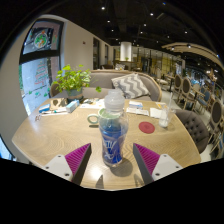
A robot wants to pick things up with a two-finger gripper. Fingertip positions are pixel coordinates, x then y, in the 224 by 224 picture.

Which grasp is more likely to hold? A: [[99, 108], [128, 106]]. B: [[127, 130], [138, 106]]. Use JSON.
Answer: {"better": "A", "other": "misses"}

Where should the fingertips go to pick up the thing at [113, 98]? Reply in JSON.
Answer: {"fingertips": [[98, 107], [130, 107]]}

